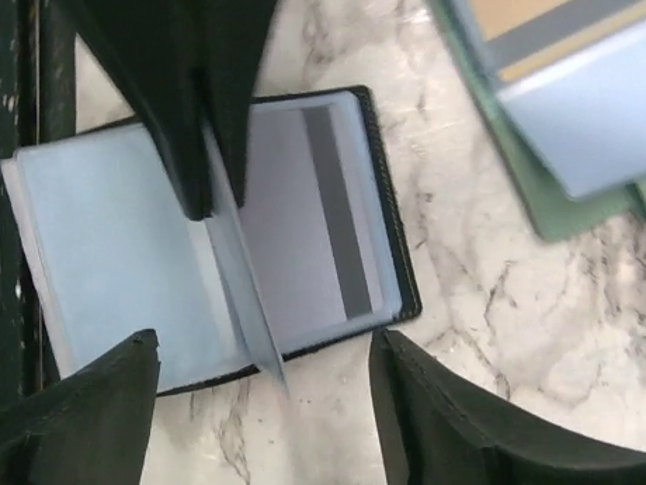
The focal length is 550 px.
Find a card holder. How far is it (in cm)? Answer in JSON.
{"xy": [287, 274], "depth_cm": 21.6}
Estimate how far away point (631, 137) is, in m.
0.217
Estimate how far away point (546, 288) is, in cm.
24.0
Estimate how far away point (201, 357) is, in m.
0.200
